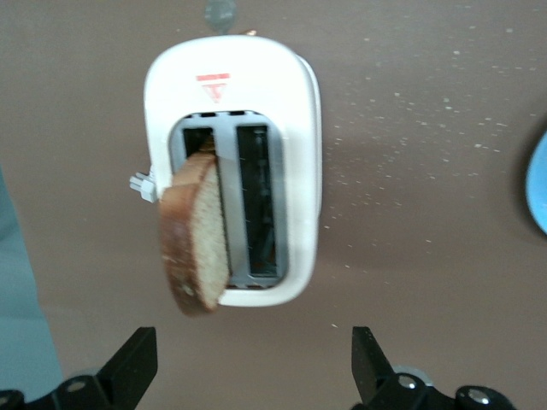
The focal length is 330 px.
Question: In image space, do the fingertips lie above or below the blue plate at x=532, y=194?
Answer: below

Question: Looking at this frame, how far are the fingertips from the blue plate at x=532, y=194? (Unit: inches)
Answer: 14.5 inches

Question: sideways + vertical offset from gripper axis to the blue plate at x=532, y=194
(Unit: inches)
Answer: right by 11.7 inches, then up by 2.4 inches

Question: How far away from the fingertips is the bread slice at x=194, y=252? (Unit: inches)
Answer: 2.5 inches

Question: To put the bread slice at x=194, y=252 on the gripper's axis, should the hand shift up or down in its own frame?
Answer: up

